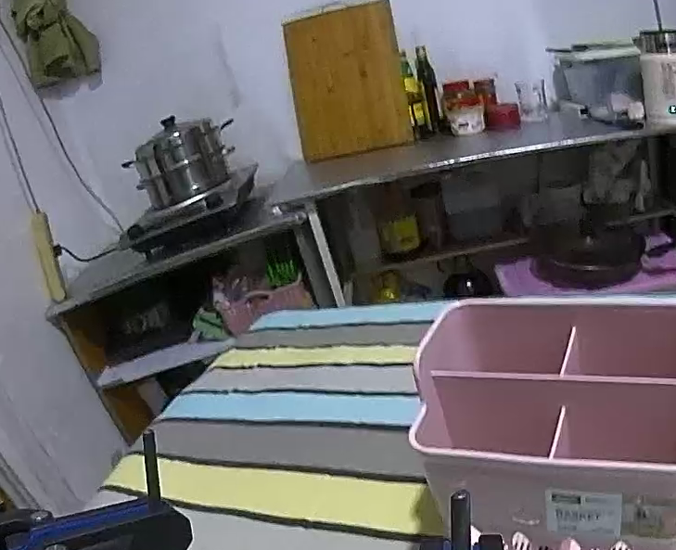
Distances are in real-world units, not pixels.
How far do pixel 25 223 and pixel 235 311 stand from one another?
2.104 ft

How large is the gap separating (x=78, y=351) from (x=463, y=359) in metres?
1.374

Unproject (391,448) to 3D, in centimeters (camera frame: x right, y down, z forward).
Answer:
(4.1, 13.5, 43.1)

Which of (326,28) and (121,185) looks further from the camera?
(121,185)

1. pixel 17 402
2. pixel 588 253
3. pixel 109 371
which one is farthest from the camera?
pixel 109 371

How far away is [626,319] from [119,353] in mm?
1494

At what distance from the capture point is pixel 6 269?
126.5cm

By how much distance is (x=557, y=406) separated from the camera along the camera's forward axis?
0.883 feet

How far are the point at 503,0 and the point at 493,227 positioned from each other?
0.695 meters

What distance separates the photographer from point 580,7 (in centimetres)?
147.8

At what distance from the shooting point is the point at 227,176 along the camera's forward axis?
4.826 ft

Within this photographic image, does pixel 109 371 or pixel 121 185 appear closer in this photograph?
pixel 109 371

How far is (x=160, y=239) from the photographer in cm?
136.3

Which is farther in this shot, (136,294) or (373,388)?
(136,294)

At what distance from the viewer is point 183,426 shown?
1.849ft

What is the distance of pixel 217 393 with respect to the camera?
0.603m

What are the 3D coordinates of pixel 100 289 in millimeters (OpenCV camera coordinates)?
(-604, 9, 1368)

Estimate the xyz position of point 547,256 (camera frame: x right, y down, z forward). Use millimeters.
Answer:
(532, -60, 1408)

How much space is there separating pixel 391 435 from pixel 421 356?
173mm

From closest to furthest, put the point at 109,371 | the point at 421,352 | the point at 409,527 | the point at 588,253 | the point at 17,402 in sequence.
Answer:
the point at 421,352 < the point at 409,527 < the point at 17,402 < the point at 588,253 < the point at 109,371

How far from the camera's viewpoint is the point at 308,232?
1320mm

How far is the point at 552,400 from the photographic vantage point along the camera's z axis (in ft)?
0.884

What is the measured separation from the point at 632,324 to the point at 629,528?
0.110 m
